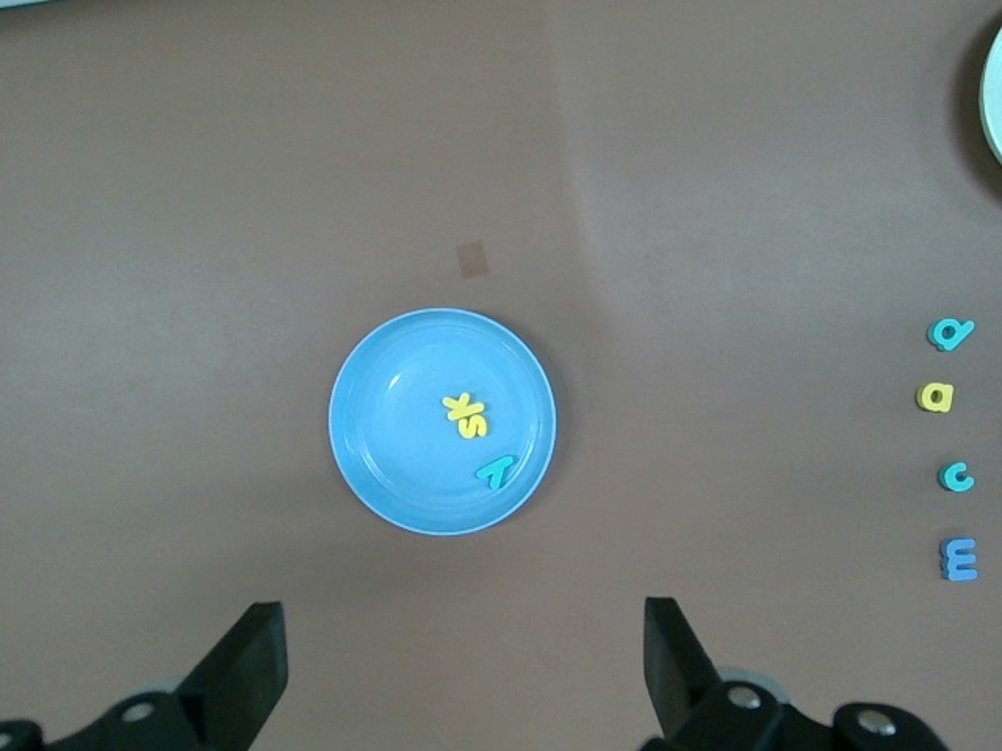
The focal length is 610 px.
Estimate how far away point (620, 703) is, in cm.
55.2
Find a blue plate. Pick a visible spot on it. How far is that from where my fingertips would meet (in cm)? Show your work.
Where the fingertips would meet: pixel (467, 611), depth ≈ 16.4 cm
Blue plate: pixel (393, 471), depth ≈ 54.9 cm
Ahead = object depth − fingertip depth = 54.9 − 16.4 = 38.5 cm
Right of the fingertips ≈ -9.1 cm
Down from the fingertips ≈ 1.9 cm
Straight-line distance = √(ahead² + right² + down²) = √(38.5² + (-9.1)² + 1.9²) = 39.6 cm
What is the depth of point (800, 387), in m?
0.526
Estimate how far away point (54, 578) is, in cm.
58.5
